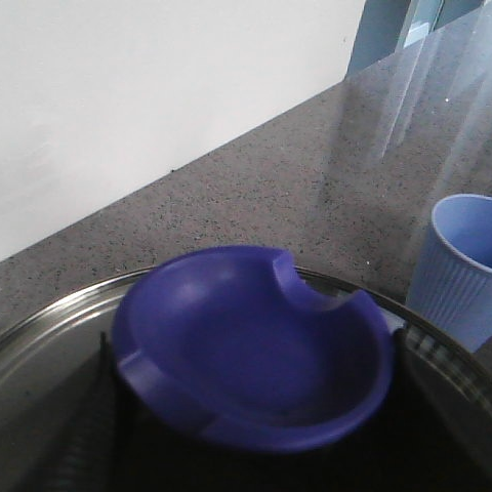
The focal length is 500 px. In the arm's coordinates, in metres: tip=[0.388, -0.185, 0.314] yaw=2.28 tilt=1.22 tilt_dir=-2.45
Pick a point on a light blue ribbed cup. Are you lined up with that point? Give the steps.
Light blue ribbed cup: pixel (487, 256)
Where the gripper would land, going straight down: (254, 374)
Error right in the picture ≈ 0.177 m
Error up in the picture ≈ 0.194 m
Picture right, in the arm's axes = (cos(yaw), sin(yaw)) = (cos(2.28), sin(2.28)) = (-0.651, 0.759)
Picture up, in the arm's axes = (-sin(yaw), cos(yaw)) = (-0.759, -0.651)
Move = error right × picture right + error up × picture up = 0.177 × (-0.651, 0.759) + 0.194 × (-0.759, -0.651) = (-0.262, 0.008) m
New position = tip + move = (0.388, -0.185) + (-0.262, 0.008) = (0.126, -0.177) m
Length of the move = √((-0.262)² + 0.008²) = 0.262 m
Lined up (within 0.02 m)? 0.262 ≥ 0.02, so no
